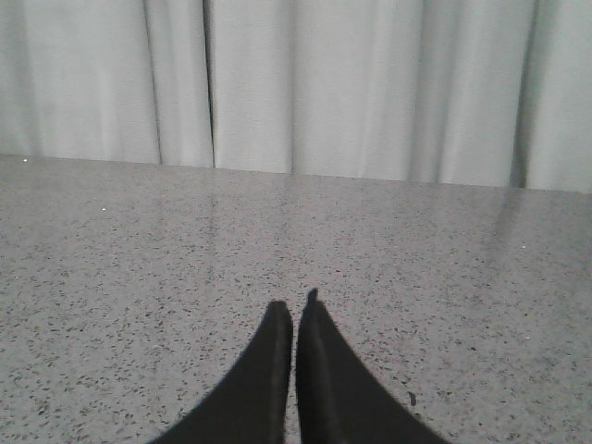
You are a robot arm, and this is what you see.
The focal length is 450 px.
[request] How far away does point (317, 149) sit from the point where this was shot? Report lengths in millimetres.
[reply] 627 millimetres
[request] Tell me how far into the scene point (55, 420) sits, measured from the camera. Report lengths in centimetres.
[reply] 21.3 centimetres
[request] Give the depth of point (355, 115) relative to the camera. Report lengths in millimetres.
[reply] 597 millimetres
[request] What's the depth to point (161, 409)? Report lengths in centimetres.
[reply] 22.2 centimetres
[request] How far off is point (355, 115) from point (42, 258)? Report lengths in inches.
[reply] 15.6 inches
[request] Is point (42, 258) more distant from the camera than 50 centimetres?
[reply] No
